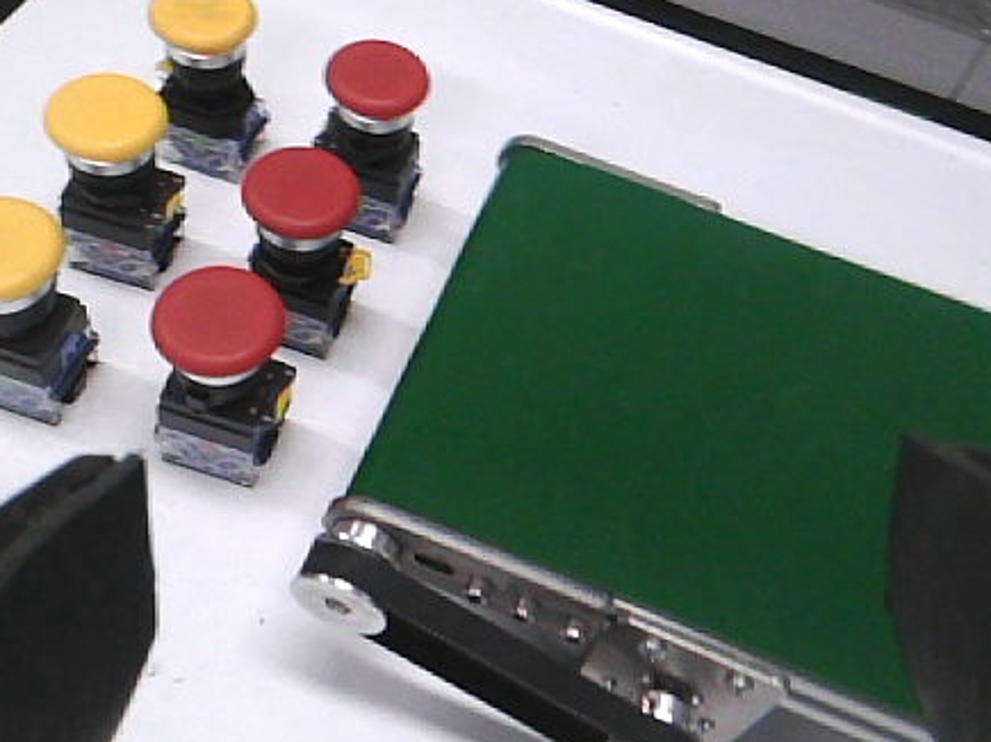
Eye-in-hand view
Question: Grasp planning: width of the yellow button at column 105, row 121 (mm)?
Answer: 37mm

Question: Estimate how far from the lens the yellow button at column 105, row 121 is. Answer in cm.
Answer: 36.3cm

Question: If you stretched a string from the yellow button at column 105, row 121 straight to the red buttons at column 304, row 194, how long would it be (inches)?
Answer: 2.7in

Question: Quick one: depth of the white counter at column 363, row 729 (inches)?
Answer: 13.2in

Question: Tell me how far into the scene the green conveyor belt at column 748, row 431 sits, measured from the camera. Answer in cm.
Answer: 34.1cm

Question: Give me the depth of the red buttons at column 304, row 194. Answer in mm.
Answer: 359mm

